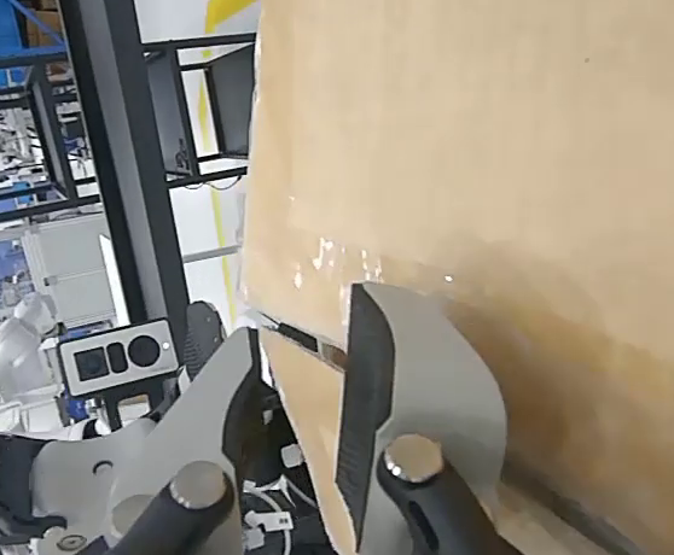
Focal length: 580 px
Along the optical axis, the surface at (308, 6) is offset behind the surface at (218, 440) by 57mm.
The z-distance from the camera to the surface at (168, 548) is 74mm.
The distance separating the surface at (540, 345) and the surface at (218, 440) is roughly 57mm.
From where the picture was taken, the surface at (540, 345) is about 101mm away.
